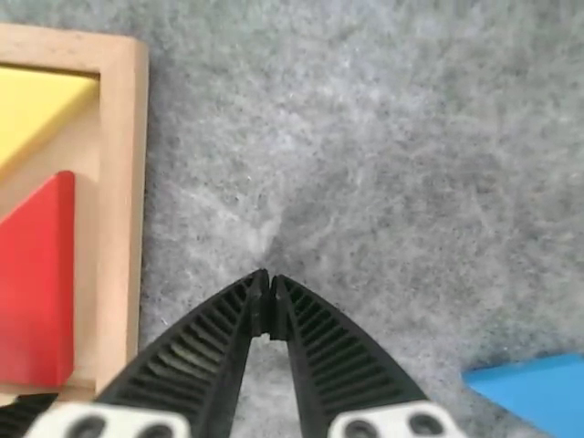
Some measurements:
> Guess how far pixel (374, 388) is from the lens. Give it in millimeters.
83 mm.
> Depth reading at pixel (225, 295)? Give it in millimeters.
112 mm.
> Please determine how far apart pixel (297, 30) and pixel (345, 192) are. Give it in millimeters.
48 mm.
